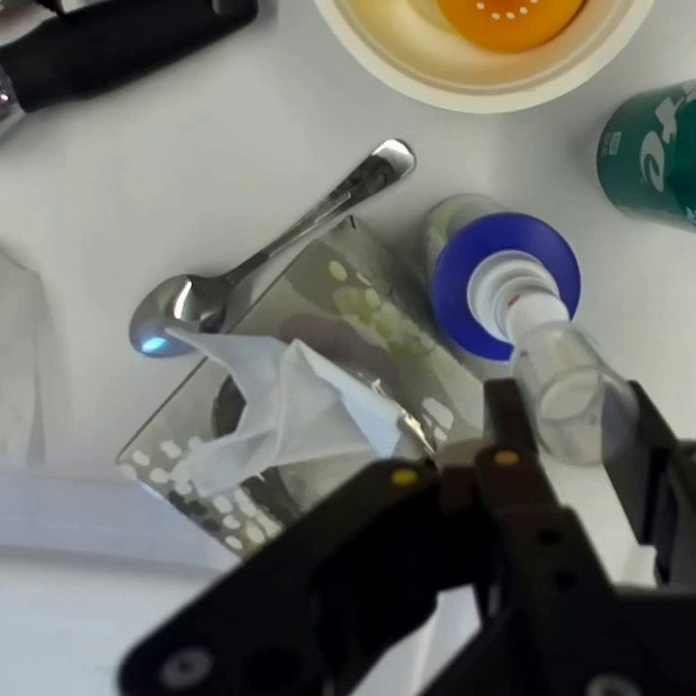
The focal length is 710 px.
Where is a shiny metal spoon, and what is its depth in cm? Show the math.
Pixel: (184, 305)
Endpoints: (132, 346), (415, 158)
Span in pixels = √((415 − 132)² + (346 − 158)²) = 340 px
Real span ≈ 17.7 cm
Depth = focal length × real span ÷ span in pixels = 710 × 17.7 ÷ 340 = 37.0 cm
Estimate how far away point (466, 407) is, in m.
0.289
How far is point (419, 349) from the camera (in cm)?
28.6
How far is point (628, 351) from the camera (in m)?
0.401
